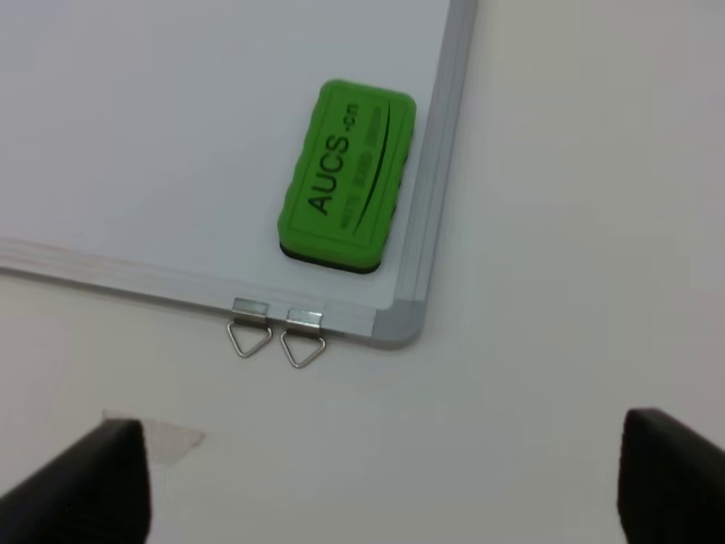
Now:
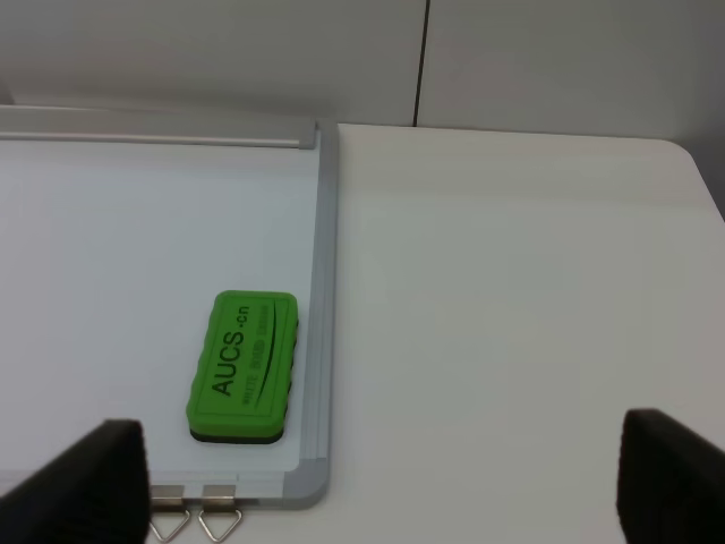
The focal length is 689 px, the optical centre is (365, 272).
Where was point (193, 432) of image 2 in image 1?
[283, 247]
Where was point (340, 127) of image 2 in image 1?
out of view
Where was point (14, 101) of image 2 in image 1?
out of view
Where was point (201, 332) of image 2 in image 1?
[300, 127]
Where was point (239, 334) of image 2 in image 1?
[344, 140]
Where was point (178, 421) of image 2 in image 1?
[268, 232]
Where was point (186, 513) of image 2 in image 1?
[268, 332]
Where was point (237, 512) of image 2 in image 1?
[321, 340]
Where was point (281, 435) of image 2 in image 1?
[377, 267]
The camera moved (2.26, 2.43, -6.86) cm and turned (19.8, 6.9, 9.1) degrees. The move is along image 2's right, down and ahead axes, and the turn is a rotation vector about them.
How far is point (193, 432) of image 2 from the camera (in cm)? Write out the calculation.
Match in image 1: (283, 247)
Lens distortion: small
Corrected for the turn = (283, 247) rotated by (-19.8, -6.9, -9.1) degrees = (207, 516)
Disparity in y = 516 - 432 = 84 px
Pixels from centre = 516 - 272 = 244 px
Depth = (focal length × move down - pixels from centre × move ahead) / disparity = (689 × 2.43 - 244 × (-6.86)) / 84 = (1674.27 - (-1673.84)) / 84 = 3348.11 / 84 = 39.9 cm
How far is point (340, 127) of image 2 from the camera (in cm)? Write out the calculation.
Match in image 1: out of view, so can't triangulate
Estimated depth ≈ 63.1 cm
